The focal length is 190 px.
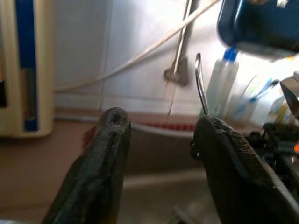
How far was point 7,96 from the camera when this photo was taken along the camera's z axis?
234mm

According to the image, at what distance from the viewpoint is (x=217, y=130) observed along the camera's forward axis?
0.08 meters

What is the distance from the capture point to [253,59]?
582 mm

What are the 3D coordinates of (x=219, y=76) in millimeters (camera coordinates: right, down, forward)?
(182, -93, 498)

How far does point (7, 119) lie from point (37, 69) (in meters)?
0.08

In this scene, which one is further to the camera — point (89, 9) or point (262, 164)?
point (89, 9)

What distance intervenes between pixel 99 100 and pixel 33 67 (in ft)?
0.74

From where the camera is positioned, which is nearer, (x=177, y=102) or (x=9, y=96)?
(x=9, y=96)

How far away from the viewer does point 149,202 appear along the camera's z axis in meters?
0.43

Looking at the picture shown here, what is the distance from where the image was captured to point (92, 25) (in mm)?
394

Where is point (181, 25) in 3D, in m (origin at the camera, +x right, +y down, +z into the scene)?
(0.064, -0.181, 0.389)

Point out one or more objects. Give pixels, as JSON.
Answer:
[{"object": "spoon handle", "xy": [201, 84]}]

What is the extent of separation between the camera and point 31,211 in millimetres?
193

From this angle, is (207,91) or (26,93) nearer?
(26,93)

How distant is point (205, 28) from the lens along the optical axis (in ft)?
1.61

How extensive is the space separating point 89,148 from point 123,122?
0.02 meters

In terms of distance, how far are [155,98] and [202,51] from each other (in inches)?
7.17

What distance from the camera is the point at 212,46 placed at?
20.29 inches
